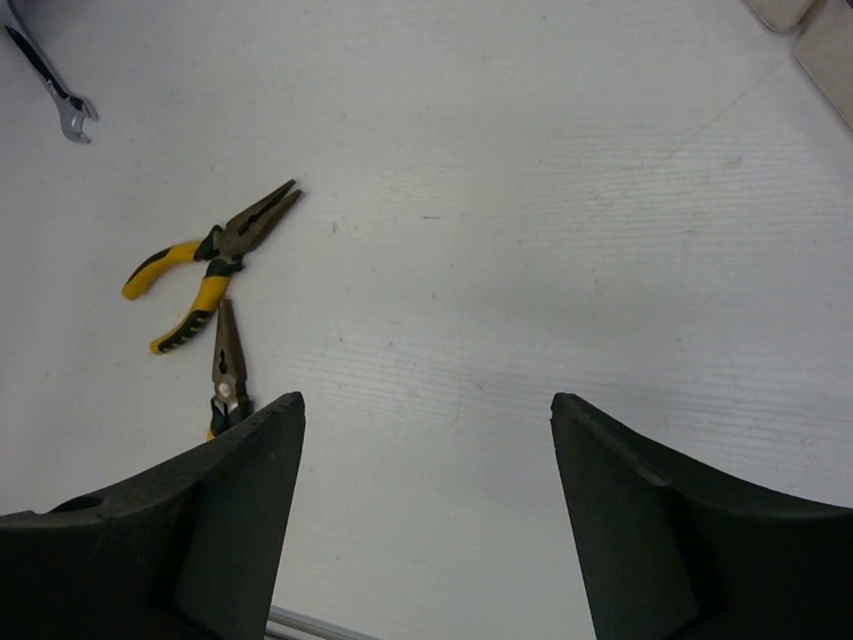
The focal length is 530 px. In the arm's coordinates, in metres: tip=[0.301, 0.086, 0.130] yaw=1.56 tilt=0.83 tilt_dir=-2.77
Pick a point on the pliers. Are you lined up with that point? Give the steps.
Pliers: pixel (232, 407)
Going straight down, the gripper lands at: (530, 343)
Gap right in the picture ≈ -0.195 m
Gap up in the picture ≈ -0.050 m
Picture right, in the arm's axes = (cos(yaw), sin(yaw)) = (cos(1.56), sin(1.56)) = (0.011, 1.000)
Picture up, in the arm's axes = (-sin(yaw), cos(yaw)) = (-1.000, 0.011)
Move = gap right · picture right + gap up · picture up = -0.195 · (0.011, 1.000) + (-0.050) · (-1.000, 0.011) = (0.048, -0.196) m
Goal = tip + move = (0.301, 0.086) + (0.048, -0.196) = (0.349, -0.110) m
Distance to move = √(0.048² + (-0.196)²) = 0.202 m
Lined up (within 0.02 m)? 0.202 ≥ 0.02, so no
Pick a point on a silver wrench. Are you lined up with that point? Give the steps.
Silver wrench: pixel (75, 107)
Going straight down, the gripper lands at: (530, 343)
Gap right in the picture ≈ -0.331 m
Gap up in the picture ≈ 0.161 m
Picture right, in the arm's axes = (cos(yaw), sin(yaw)) = (cos(1.56), sin(1.56)) = (0.011, 1.000)
Picture up, in the arm's axes = (-sin(yaw), cos(yaw)) = (-1.000, 0.011)
Move = gap right · picture right + gap up · picture up = -0.331 · (0.011, 1.000) + 0.161 · (-1.000, 0.011) = (-0.165, -0.329) m
Goal = tip + move = (0.301, 0.086) + (-0.165, -0.329) = (0.136, -0.243) m
Distance to move = √((-0.165)² + (-0.329)²) = 0.368 m
Lined up (within 0.02 m)? 0.368 ≥ 0.02, so no
